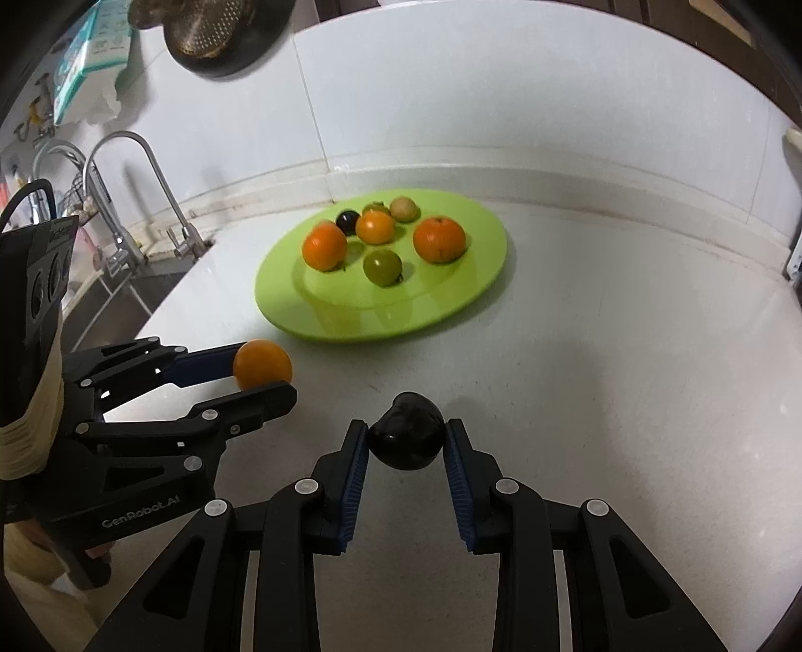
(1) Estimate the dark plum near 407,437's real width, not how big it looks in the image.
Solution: 0.025 m.
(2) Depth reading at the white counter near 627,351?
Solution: 0.166 m.
